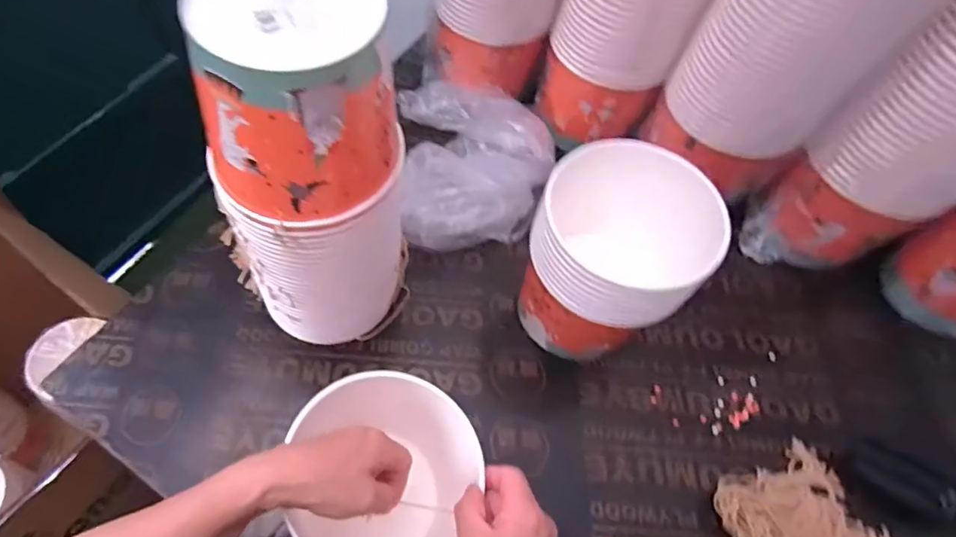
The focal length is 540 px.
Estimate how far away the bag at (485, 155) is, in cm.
70.7
